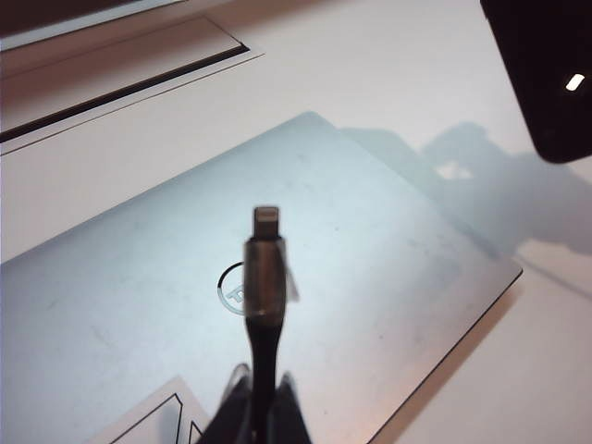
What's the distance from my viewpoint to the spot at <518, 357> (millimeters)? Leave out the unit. 282
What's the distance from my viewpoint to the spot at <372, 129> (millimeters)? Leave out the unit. 420
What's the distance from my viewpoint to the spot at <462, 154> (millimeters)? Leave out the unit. 407
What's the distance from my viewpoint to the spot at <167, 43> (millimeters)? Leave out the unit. 482
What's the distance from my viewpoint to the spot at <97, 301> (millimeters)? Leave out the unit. 260
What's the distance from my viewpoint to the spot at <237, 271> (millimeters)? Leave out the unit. 282
